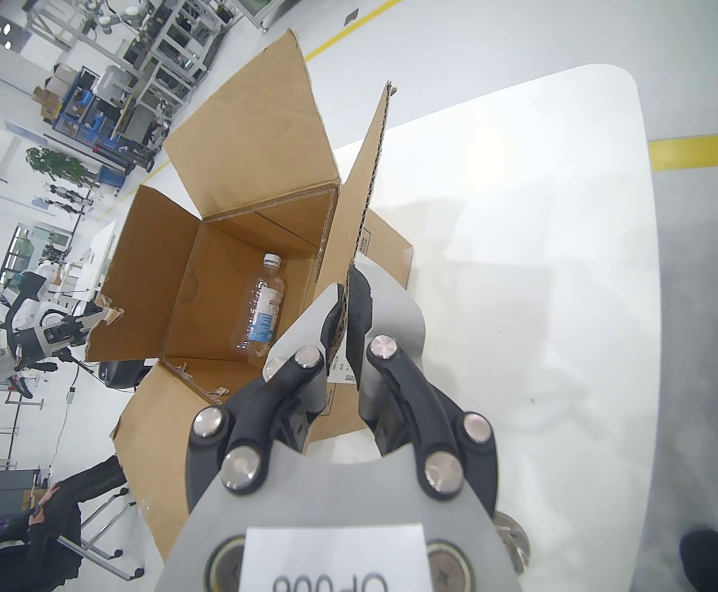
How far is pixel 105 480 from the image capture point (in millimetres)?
1710

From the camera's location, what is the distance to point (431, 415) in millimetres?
68

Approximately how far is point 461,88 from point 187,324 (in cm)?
139.2

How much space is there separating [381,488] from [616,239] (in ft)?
1.021

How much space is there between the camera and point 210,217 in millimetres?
387

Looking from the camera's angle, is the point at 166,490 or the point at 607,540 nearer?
the point at 607,540

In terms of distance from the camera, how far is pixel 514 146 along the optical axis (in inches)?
12.23

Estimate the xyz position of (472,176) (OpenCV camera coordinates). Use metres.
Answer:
(0.155, -0.138, 0.335)

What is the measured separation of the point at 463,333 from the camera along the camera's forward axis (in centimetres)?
29.4

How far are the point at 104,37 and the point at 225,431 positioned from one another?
5.747 m

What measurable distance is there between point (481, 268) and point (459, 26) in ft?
5.303

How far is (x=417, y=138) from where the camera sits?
0.404 meters

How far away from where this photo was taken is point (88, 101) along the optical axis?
11.193ft

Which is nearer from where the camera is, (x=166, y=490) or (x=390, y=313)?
(x=390, y=313)

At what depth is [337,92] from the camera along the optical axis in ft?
5.470

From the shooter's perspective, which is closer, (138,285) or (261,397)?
(261,397)

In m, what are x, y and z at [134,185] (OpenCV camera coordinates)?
(-3.420, -1.578, 4.094)

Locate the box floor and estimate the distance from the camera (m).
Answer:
[297,286], 0.466 m
